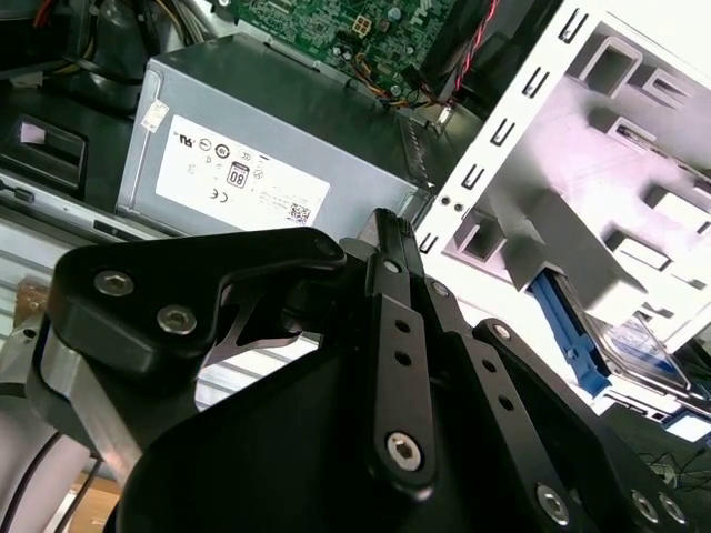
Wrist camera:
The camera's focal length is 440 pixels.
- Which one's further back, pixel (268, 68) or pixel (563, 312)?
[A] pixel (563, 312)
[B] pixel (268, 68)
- A
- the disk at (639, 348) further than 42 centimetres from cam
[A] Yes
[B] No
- B
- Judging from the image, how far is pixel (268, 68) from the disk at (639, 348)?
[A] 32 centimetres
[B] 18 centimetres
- A
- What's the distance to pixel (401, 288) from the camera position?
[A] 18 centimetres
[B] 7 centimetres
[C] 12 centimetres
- C
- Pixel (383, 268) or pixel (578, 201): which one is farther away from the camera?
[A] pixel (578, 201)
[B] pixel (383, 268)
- A
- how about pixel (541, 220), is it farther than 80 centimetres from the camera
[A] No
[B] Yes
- A
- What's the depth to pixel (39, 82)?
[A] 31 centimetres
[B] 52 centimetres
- A
